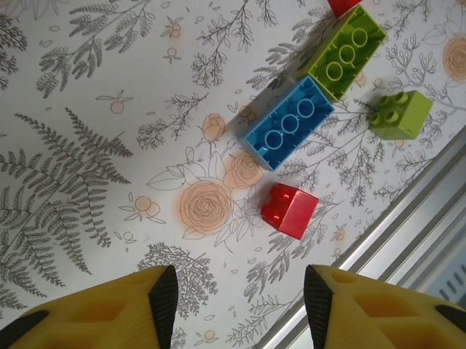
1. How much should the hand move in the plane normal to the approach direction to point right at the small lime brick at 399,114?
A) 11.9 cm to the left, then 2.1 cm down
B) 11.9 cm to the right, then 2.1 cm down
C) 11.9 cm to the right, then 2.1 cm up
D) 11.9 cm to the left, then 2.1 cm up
C
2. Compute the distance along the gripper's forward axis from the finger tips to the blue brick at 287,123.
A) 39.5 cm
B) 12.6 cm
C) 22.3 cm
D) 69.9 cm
B
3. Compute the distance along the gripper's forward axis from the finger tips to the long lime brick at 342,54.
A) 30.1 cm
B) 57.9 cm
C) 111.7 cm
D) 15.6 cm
D
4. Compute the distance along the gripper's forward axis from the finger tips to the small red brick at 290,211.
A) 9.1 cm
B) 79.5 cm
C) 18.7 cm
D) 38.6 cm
A
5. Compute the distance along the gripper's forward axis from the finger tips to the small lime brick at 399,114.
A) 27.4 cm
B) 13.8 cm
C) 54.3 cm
B
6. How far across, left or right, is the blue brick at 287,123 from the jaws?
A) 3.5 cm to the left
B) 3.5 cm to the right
B
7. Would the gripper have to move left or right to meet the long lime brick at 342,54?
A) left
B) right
B
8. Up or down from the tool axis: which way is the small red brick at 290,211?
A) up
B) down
B
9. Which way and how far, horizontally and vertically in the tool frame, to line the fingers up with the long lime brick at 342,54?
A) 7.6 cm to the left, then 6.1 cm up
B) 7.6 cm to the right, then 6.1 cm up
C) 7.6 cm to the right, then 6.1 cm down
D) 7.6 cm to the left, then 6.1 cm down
B
